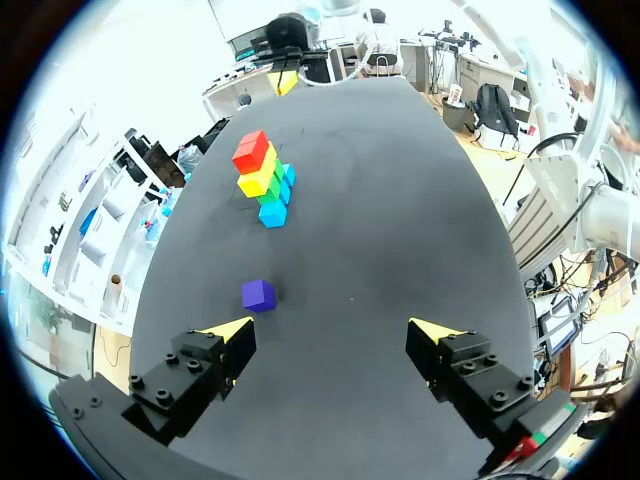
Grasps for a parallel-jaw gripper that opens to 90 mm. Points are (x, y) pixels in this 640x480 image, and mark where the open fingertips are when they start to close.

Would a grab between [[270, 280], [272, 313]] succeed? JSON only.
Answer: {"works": true}

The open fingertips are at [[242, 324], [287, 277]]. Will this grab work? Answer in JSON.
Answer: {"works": true}

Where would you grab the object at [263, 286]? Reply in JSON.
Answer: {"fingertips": [[253, 274], [265, 328]]}

